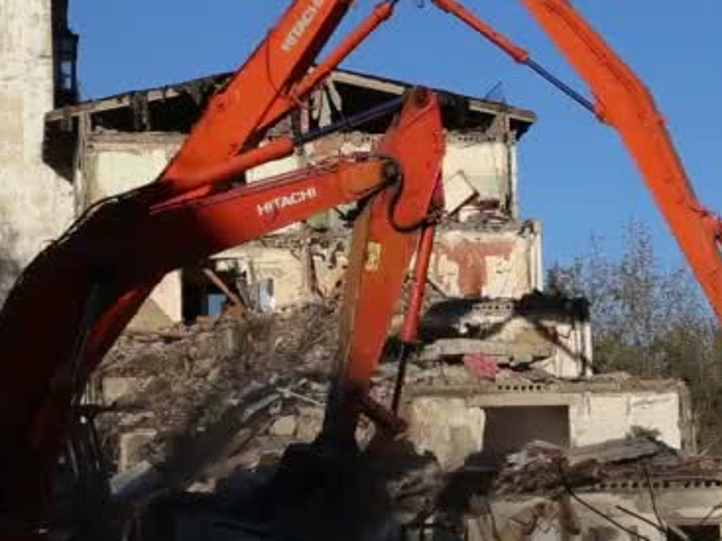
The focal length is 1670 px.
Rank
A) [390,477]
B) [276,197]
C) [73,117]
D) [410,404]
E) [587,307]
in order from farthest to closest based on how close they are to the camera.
[73,117]
[587,307]
[410,404]
[390,477]
[276,197]

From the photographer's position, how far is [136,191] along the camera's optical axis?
38.0ft

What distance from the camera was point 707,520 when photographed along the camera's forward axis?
58.4 ft

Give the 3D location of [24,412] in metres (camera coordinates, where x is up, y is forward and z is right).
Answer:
(-0.93, 11.08, -2.20)

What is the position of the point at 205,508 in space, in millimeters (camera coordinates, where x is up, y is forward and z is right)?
(-2358, 16655, -1537)

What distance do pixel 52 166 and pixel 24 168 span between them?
635 millimetres

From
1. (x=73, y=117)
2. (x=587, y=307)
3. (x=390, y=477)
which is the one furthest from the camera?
(x=73, y=117)

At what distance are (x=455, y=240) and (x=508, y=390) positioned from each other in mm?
9824

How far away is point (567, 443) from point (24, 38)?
65.1 feet

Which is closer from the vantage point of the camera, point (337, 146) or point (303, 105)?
point (303, 105)

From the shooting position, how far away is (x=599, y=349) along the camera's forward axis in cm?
4728

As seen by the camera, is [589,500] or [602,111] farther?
[589,500]

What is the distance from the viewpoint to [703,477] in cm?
1801

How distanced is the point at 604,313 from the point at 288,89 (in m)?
39.3

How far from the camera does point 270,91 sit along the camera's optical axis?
13186 mm

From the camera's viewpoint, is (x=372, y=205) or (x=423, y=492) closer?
(x=372, y=205)

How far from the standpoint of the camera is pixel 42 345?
36.8ft

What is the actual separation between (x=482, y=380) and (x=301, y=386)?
3.00 metres

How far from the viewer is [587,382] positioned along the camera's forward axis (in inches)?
1006

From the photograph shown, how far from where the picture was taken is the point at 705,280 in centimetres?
1291

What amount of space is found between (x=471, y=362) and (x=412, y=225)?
13391 mm

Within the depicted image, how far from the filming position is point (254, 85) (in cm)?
1319

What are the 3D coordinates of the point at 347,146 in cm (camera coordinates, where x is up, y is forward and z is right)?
(260, 3521, -29)
